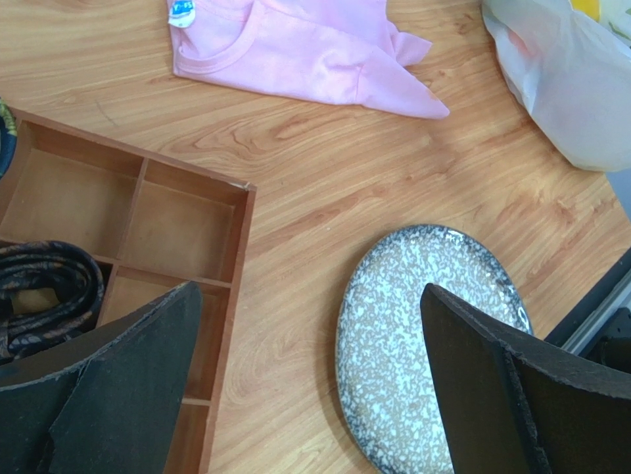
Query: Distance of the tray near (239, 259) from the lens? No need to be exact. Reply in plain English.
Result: The depth of the tray near (239, 259) is 333 mm.
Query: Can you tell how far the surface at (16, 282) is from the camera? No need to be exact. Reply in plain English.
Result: The z-distance from the camera to the surface at (16, 282) is 263 mm.
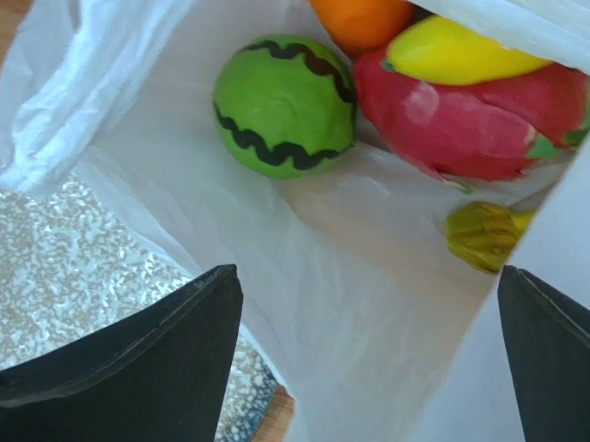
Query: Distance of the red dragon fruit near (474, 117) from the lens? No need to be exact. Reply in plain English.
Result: The depth of the red dragon fruit near (474, 117) is 261 mm.
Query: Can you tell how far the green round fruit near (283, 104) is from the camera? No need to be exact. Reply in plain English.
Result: The z-distance from the camera to the green round fruit near (283, 104) is 291 mm.
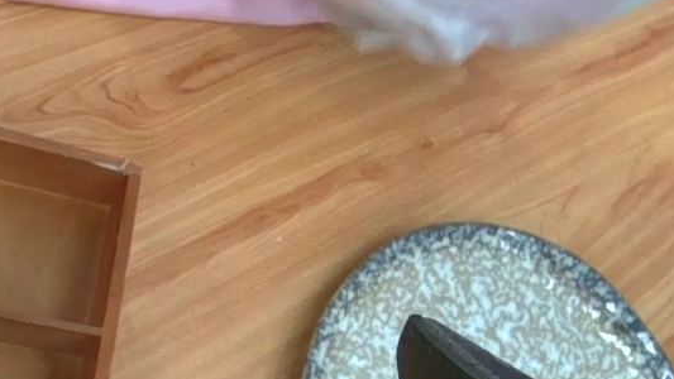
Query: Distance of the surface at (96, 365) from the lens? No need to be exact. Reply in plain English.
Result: The depth of the surface at (96, 365) is 347 mm.
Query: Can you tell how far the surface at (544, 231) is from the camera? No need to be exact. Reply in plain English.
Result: The z-distance from the camera to the surface at (544, 231) is 569 mm.
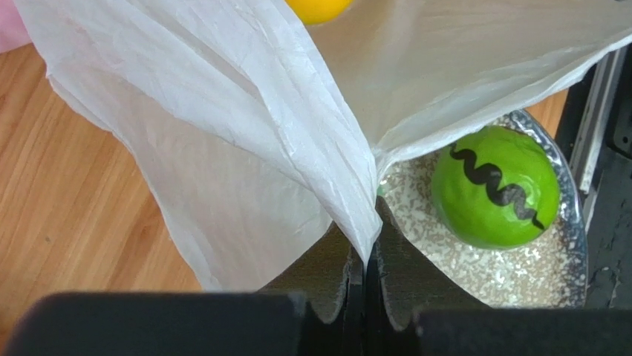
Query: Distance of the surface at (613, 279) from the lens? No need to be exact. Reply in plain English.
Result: The depth of the surface at (613, 279) is 397 mm.
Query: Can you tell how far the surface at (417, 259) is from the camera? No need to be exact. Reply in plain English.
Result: The z-distance from the camera to the surface at (417, 259) is 93 mm.
